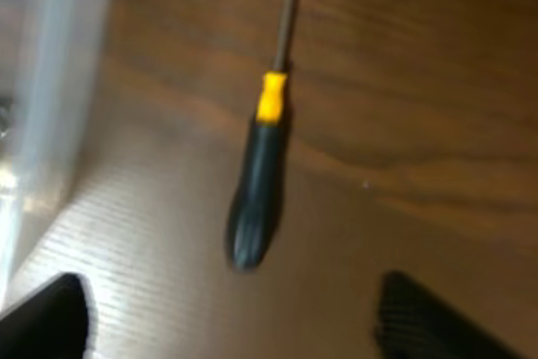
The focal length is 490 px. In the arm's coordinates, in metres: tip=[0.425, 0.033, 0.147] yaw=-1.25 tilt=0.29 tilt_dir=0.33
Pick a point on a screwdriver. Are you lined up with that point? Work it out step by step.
Screwdriver: at (256, 201)
Where the gripper would land: (227, 155)
Gap right in the picture ≈ 0.015 m
Gap up in the picture ≈ -0.020 m
Picture right, in the arm's axes = (cos(yaw), sin(yaw)) = (cos(-1.25), sin(-1.25)) = (0.315, -0.949)
Picture up, in the arm's axes = (-sin(yaw), cos(yaw)) = (0.949, 0.315)
Move = gap right × picture right + gap up × picture up = 0.015 × (0.315, -0.949) + (-0.020) × (0.949, 0.315) = (-0.014, -0.021) m
Target = tip + move = (0.425, 0.033) + (-0.014, -0.021) = (0.411, 0.012) m
Length of the move = √((-0.014)² + (-0.021)²) = 0.025 m
Lined up (within 0.02 m)? 0.025 ≥ 0.02, so no
